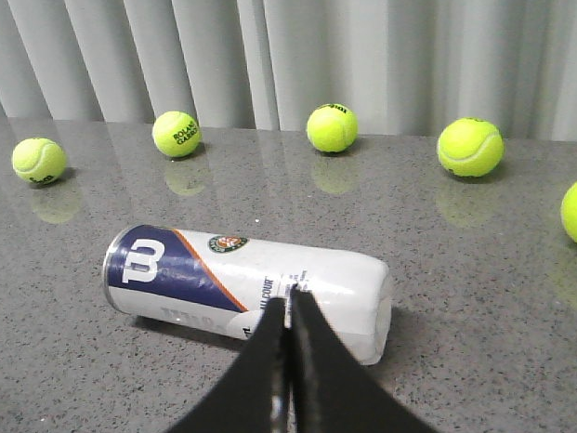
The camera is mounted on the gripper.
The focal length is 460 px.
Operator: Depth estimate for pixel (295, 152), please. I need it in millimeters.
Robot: I'd say 661 millimeters.
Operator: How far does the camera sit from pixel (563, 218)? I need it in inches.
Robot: I'd say 15.7 inches.
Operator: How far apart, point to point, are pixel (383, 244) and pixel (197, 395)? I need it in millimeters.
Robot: Best guess: 217 millimeters.
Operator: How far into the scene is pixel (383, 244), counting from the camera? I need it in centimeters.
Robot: Roughly 43.7 centimeters.
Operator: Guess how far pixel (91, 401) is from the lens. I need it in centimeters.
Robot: It's about 31.5 centimeters away.
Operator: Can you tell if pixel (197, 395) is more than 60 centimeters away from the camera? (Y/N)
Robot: N.
